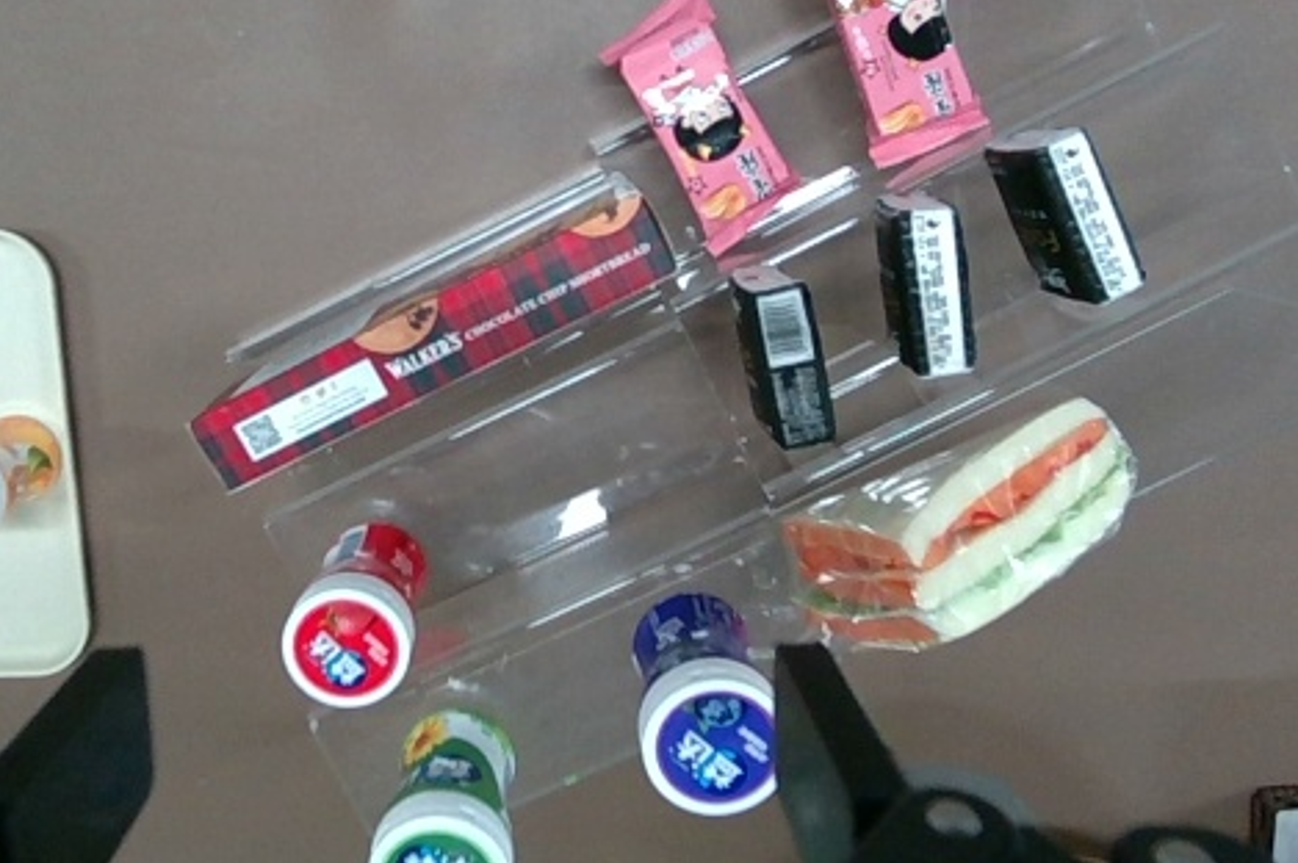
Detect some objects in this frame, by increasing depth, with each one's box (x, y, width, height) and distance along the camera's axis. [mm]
1. wrapped sandwich: [786, 398, 349, 252], 367 mm
2. small black box: [985, 127, 161, 177], 447 mm
3. small black box: [875, 196, 102, 180], 449 mm
4. small black box: [731, 266, 105, 182], 460 mm
5. red plaid cookie box: [191, 194, 482, 296], 493 mm

